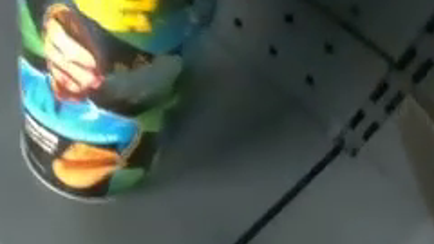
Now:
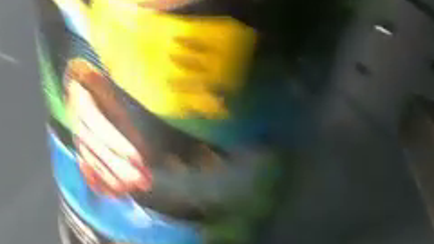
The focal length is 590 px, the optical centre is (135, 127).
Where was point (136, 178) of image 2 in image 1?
[92, 81]
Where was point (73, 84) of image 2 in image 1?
[50, 21]
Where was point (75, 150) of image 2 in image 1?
[46, 71]
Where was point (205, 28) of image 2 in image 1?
out of view
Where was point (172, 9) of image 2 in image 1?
out of view
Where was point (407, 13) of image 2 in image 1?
out of view
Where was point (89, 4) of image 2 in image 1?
out of view
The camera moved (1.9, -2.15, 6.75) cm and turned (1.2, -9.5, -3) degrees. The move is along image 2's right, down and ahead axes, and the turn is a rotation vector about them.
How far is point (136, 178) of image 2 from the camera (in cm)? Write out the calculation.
In image 1: (92, 81)
Lens distortion: small
With the camera's turn undone = (92, 81) rotated by (-1.2, 9.5, 3) degrees = (192, 94)
Parallax in y = 94 - 178 = -84 px
Pixels from centre = 94 - 127 = -33 px
Depth = (focal length * move down - pixels from centre * move ahead) / parallax = (590 * (-2.15) - (-33) * 6.75) / (-84) = (-1268.5 - (-222.75)) / (-84) = -1045.75 / (-84) = 12.4 cm
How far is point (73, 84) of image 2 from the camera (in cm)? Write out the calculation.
In image 1: (50, 21)
Lens distortion: small
With the camera's turn undone = (50, 21) rotated by (-1.2, 9.5, 3) degrees = (154, 33)
Parallax in x = 154 - 73 = 81 px
Pixels from centre = 154 - 135 = 19 px
Depth = (focal length * move right - pixels from centre * move ahead) / parallax = (590 * 1.9 - 19 * 6.75) / 81 = (1121 - 128.25) / 81 = 992.75 / 81 = 12.3 cm
